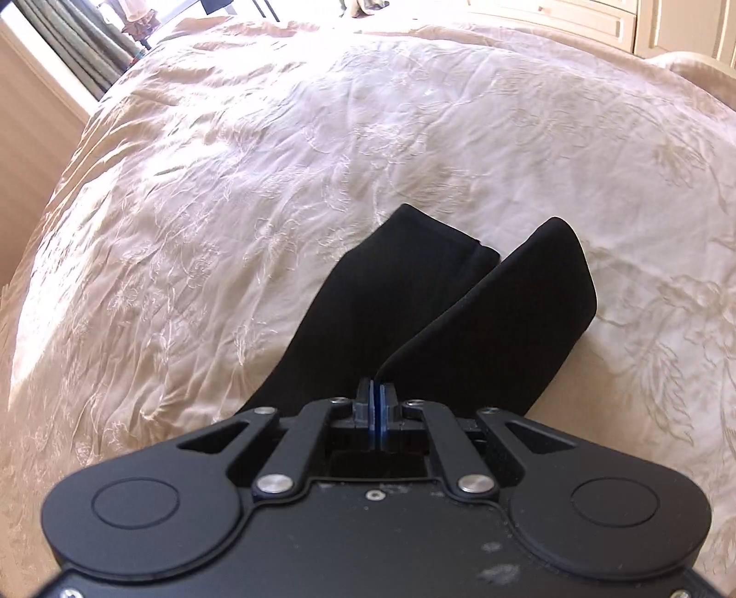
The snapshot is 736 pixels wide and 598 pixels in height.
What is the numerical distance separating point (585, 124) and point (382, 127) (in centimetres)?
21.4

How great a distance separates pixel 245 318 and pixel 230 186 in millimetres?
195

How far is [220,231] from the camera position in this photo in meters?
0.354

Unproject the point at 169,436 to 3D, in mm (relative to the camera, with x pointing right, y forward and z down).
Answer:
(-208, 278, 134)

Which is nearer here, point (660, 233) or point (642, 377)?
point (642, 377)

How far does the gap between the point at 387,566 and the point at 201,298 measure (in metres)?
0.349

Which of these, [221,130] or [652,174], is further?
[221,130]

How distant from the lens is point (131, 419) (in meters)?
0.299

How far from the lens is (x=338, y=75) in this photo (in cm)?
43.0

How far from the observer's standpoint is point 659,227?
19.8 centimetres

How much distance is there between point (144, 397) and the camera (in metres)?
0.308

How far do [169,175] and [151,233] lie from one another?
13.4 cm

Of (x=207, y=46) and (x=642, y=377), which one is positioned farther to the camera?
(x=207, y=46)

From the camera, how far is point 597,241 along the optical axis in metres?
0.219

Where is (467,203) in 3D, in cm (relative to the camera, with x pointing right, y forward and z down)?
(7.4, 27.3, -8.3)

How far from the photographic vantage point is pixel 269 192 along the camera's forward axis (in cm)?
35.1

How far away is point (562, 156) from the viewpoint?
0.826ft

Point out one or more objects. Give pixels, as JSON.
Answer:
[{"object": "pants", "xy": [391, 299]}]
